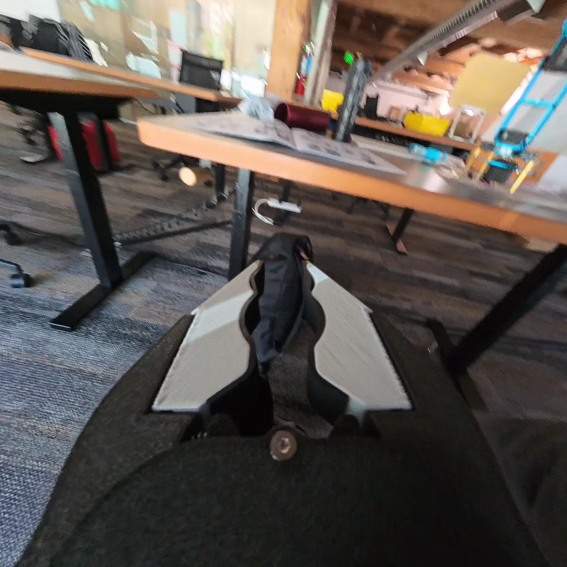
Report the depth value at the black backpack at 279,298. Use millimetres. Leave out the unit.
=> 817
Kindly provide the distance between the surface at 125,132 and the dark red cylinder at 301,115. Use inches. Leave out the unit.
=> 162.0
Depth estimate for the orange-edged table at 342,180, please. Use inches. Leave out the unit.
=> 15.0
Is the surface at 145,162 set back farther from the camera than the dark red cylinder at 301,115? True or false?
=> True.
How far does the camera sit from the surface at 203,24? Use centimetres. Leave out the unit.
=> 353.1
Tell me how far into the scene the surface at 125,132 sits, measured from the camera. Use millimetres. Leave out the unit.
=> 3630
